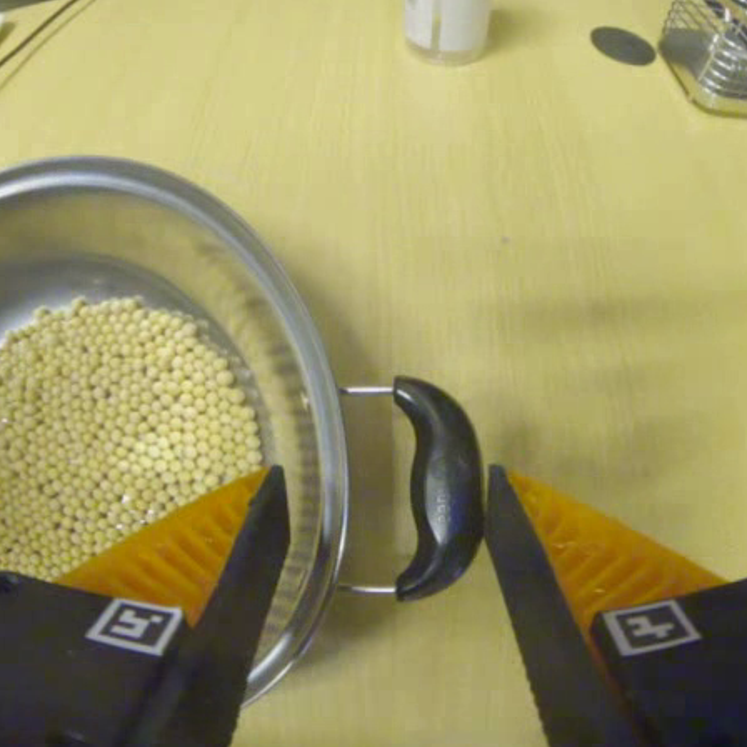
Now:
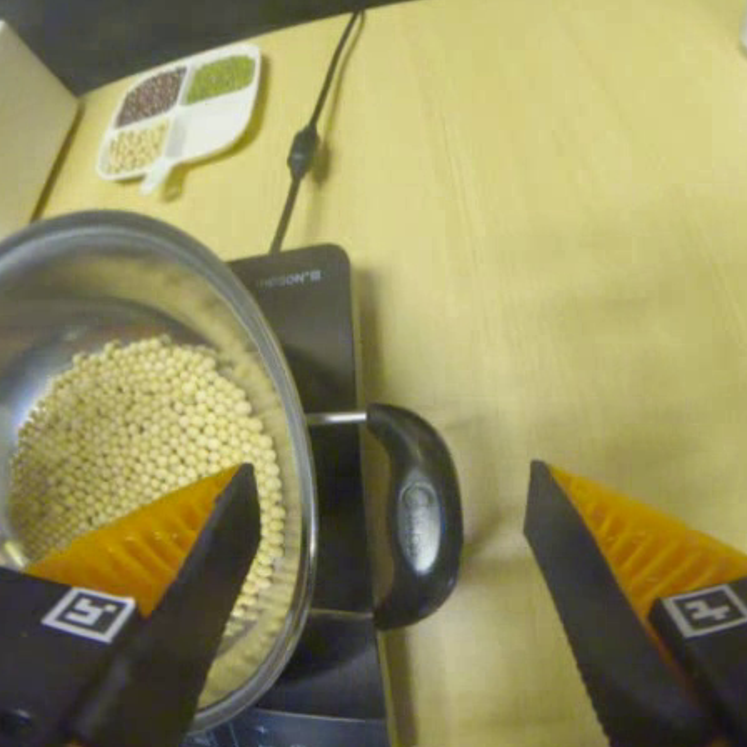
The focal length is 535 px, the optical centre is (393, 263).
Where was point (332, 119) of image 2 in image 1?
[3, 83]
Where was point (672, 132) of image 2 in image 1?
[234, 114]
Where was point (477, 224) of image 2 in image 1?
hidden
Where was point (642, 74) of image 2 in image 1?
[263, 56]
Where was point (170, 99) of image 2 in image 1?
out of view
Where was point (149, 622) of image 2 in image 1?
on the gripper
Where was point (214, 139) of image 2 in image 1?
out of view
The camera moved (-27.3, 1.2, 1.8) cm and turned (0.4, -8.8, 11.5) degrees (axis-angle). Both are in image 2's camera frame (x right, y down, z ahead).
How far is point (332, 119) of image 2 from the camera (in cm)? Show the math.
Same point in image 1: (3, 83)
Lens distortion: too large to triangulate
Depth ≈ 40.4 cm
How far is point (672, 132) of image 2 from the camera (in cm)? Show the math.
Same point in image 1: (234, 114)
Lens distortion: too large to triangulate
Depth ≈ 33.3 cm
